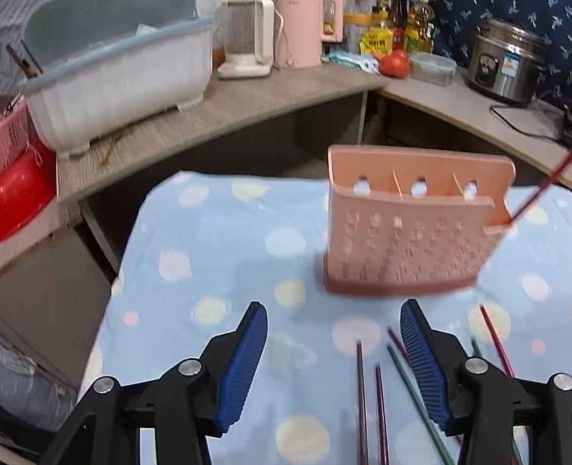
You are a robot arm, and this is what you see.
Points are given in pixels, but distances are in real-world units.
| distance point x=111, y=129 to point x=336, y=458 | 615 mm |
| distance point x=315, y=94 to point x=124, y=84 | 399 mm |
| distance point x=277, y=157 to point x=233, y=150 | 164 mm |
| point x=233, y=150 range from camera | 1096 mm |
| distance from camera to point x=315, y=94 | 631 mm |
| sensor-to-point x=111, y=129 distance | 510 mm |
| point x=124, y=84 depth value | 459 mm |
| point x=336, y=458 vs point x=277, y=157 closest | Point x=336, y=458 |
